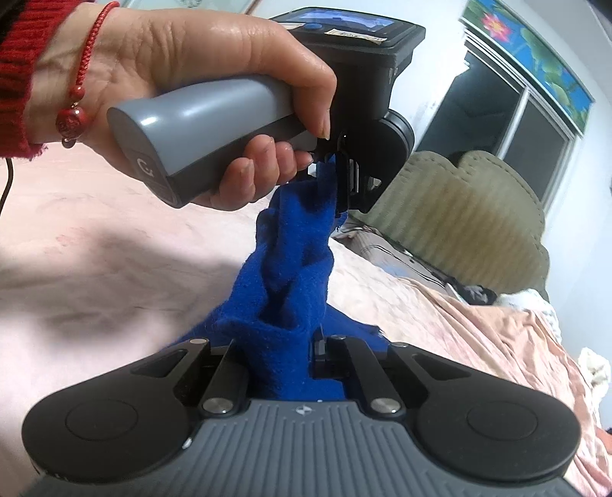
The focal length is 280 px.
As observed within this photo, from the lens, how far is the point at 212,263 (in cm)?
32.6

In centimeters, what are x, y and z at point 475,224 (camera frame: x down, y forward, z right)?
(-17.2, 137.3, 96.3)

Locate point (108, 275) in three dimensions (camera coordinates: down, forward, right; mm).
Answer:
(17, 209, -170)

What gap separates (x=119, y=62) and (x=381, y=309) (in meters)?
0.47

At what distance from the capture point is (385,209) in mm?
1403

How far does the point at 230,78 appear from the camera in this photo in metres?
0.09

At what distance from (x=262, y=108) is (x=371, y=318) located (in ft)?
1.22

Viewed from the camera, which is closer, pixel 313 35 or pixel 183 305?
pixel 313 35

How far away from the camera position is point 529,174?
4.239ft

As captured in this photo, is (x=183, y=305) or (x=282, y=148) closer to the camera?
(x=282, y=148)

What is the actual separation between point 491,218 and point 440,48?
40.55 inches

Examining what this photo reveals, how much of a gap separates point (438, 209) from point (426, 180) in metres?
0.17

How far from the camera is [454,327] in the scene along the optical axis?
55.5 cm

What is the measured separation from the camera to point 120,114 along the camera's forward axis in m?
0.06

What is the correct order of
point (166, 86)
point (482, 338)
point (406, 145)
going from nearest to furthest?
1. point (166, 86)
2. point (406, 145)
3. point (482, 338)

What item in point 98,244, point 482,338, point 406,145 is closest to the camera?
point 406,145

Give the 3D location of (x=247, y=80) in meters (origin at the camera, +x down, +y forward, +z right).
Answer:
(-0.064, 0.089, -0.020)

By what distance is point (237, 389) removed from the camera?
62 mm

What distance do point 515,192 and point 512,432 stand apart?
1785 millimetres

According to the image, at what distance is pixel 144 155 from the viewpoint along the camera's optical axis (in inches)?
2.97

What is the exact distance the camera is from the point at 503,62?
3.618 ft

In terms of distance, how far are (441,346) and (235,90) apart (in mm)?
498

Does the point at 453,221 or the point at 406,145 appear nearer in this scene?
the point at 406,145
